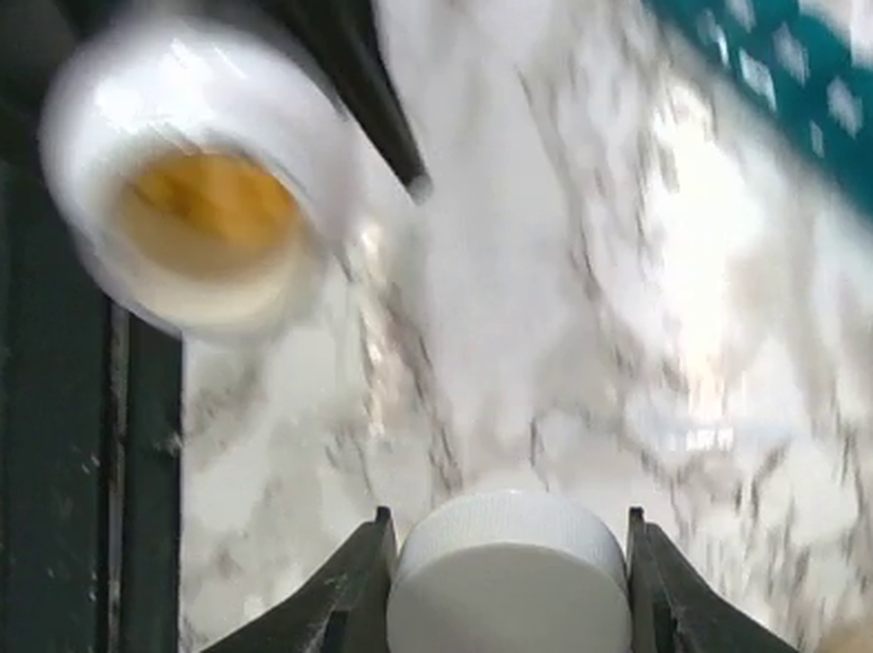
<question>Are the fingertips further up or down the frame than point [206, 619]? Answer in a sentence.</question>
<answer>The fingertips are further up in the frame.</answer>
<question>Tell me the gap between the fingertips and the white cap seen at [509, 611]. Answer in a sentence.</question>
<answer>The Euclidean distance from the gripper fingertips to the white cap seen at [509, 611] is 21 mm.</answer>
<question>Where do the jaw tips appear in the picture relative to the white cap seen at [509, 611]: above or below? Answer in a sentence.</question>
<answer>In the picture, the jaw tips are above the white cap seen at [509, 611].</answer>
